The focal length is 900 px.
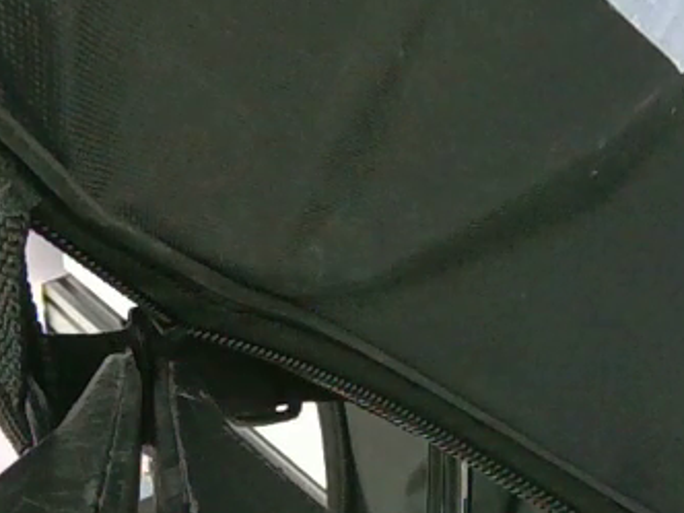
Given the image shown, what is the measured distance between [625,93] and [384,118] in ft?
0.189

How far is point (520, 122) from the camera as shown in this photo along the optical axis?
190 mm

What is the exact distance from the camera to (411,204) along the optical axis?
176mm

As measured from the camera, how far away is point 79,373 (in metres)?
0.130

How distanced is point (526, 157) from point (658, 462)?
0.233ft

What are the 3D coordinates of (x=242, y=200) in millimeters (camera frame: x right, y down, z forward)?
(-17, -9, 150)

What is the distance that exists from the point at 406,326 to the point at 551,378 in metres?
0.038

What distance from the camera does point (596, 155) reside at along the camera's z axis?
7.79 inches

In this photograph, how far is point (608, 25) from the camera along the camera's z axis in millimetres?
198

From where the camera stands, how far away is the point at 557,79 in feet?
0.635

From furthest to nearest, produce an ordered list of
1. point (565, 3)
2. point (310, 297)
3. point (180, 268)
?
point (565, 3), point (310, 297), point (180, 268)

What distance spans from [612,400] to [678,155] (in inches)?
2.12

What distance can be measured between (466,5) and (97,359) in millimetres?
102

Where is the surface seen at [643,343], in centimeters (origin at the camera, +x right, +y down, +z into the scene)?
(6.2, 1.8, 20.4)

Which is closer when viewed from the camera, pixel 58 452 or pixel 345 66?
pixel 58 452

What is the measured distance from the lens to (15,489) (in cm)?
8.3

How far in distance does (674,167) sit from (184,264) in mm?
119

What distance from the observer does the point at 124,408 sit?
11.0 cm

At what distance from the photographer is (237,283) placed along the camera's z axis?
5.73 inches

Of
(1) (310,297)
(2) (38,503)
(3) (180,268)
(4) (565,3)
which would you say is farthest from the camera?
(4) (565,3)

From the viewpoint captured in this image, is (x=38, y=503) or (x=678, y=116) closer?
(x=38, y=503)

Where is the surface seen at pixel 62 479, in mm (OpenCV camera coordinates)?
(-28, 22, 86)
